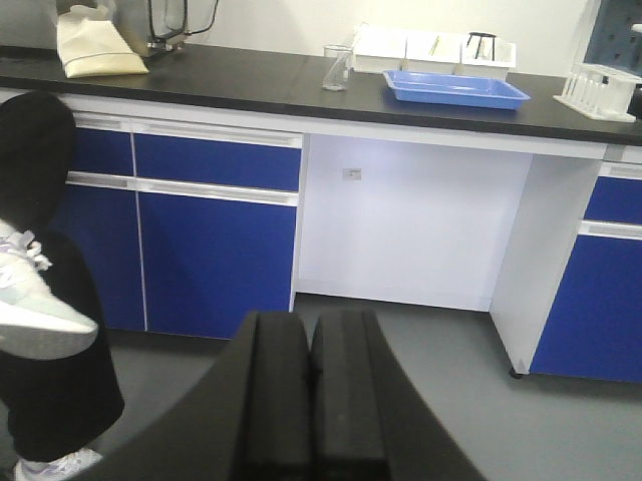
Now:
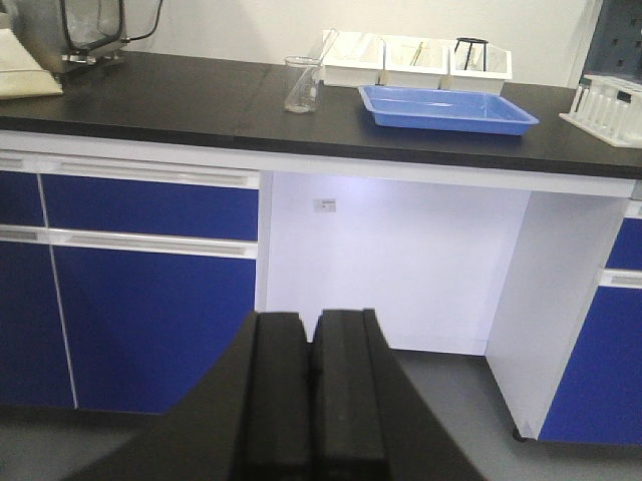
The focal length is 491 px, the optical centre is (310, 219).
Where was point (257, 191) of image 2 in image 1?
[300, 150]
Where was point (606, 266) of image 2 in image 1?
[584, 217]
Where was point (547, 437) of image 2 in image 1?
[536, 369]
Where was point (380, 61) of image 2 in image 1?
[402, 52]
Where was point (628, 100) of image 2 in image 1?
[606, 82]
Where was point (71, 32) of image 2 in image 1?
[153, 24]
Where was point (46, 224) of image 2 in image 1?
[134, 174]
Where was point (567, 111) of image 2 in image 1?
[560, 94]
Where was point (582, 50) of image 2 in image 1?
[582, 44]
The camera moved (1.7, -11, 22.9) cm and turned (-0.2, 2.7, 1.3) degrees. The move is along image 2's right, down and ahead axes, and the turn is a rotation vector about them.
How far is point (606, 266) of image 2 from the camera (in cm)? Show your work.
In image 1: (584, 217)
Lens distortion: small
Without the rotation = (584, 217) rotated by (0.2, -2.7, -1.3) degrees = (554, 210)
Disparity in y = 210 − 266 = -56 px
Pixels from centre = 210 − 219 = -9 px
Depth = (focal length × move down − pixels from centre × move ahead) ÷ disparity = (491 × (-11) − (-9) × 22.9) ÷ (-56) = (-5401 − (-206.1)) ÷ (-56) = -5194.9 ÷ (-56) = 92.8 cm
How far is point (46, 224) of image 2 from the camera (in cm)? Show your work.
In image 1: (134, 174)
Lens distortion: small
Without the rotation = (134, 174) rotated by (0.2, -2.7, -1.3) degrees = (106, 176)
Disparity in x = 106 − 46 = 60 px
Pixels from centre = 106 − 310 = -204 px
Depth = (focal length × move right − pixels from centre × move ahead) ÷ disparity = (491 × 1.7 − (-204) × 22.9) ÷ 60 = (834.7 − (-4671.6)) ÷ 60 = 5506.3 ÷ 60 = 91.8 cm
